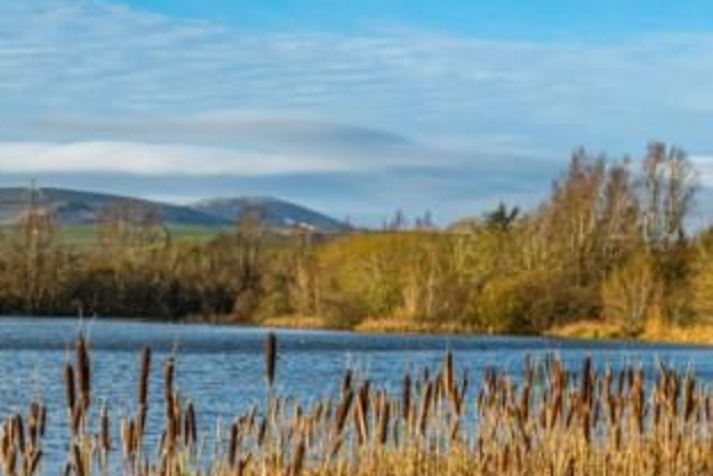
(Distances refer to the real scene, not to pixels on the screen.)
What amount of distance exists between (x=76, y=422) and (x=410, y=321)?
55405 mm

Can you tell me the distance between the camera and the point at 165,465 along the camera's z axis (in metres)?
3.80

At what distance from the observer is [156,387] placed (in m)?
22.0

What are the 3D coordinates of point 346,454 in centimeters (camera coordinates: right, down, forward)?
(-5, 105, 561)

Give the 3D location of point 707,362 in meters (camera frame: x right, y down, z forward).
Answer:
(11.04, 3.93, 36.51)

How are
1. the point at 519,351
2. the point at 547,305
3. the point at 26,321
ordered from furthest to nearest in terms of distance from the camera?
the point at 26,321
the point at 547,305
the point at 519,351

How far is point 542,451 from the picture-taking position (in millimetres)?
5999

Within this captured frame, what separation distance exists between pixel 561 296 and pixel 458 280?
6.04m

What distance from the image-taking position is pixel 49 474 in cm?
1102

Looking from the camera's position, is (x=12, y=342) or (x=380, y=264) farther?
(x=380, y=264)

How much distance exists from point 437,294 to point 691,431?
52.1 meters

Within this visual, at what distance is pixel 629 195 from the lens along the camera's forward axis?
71.7 m

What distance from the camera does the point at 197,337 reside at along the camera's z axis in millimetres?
52011

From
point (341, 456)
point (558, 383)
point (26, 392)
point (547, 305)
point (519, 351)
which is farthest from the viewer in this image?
point (547, 305)

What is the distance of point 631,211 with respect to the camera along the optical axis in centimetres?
7115

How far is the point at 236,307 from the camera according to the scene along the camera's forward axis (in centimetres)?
7806

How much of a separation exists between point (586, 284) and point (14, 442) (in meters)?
63.1

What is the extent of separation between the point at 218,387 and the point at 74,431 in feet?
65.6

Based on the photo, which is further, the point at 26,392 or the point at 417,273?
the point at 417,273

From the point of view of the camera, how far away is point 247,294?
78.3m

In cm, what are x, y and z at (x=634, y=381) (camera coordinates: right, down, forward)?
(156, 80, 649)

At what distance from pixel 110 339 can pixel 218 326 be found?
22.2 meters
